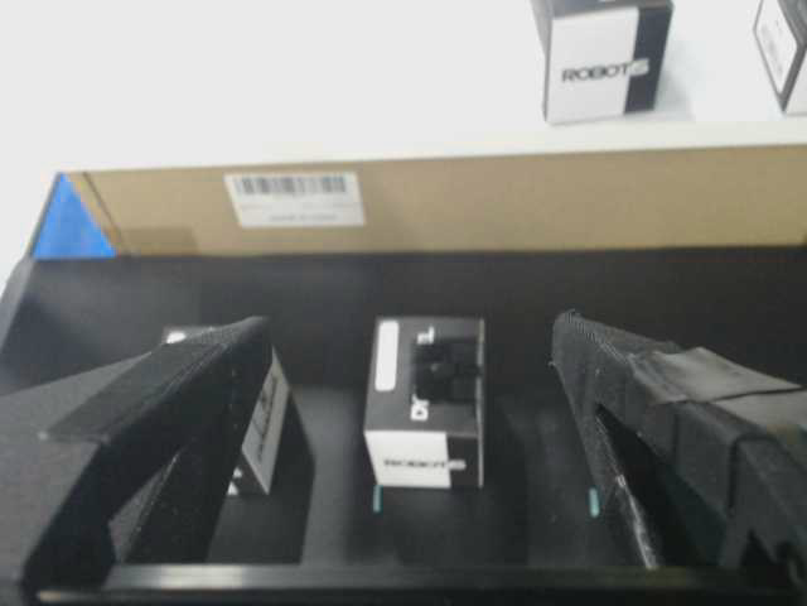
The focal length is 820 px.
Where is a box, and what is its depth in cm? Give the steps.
Position in the image: (603, 47)
Opposite edges: (545, 61), (662, 61)
Span in pixels = 662 - 545 = 117 px
True span ≈ 4.9 cm
Depth = focal length × true span / span in pixels = 820 × 4.9 / 117 = 34.3 cm
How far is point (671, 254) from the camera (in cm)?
44.6
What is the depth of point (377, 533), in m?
0.36
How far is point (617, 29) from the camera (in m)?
0.32
